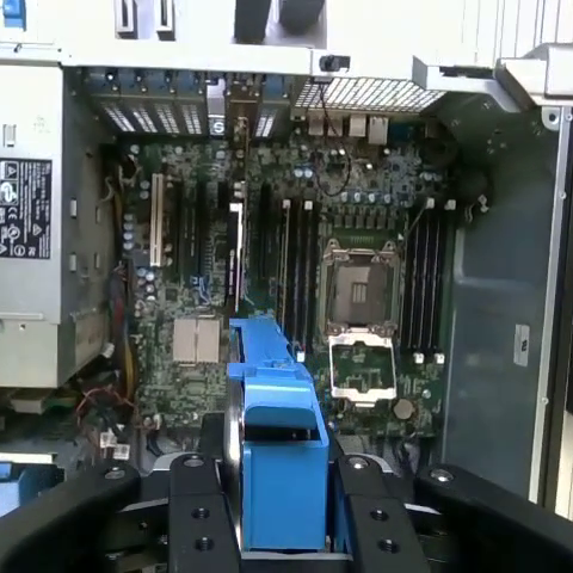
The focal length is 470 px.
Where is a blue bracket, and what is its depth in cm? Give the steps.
Location: (283, 470)
Edge pixels: (246, 437), (326, 429)
Size in pixels = √((326 - 246)² + (437 - 429)²) = 80 px
Real size ≈ 2.0 cm
Depth = focal length · real size / size in pixels = 470 · 2.0 / 80 = 11.8 cm
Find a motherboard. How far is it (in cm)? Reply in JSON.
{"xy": [328, 241], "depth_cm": 44.7}
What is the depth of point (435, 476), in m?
0.110
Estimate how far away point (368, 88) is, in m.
0.334
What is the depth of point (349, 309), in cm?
45.2
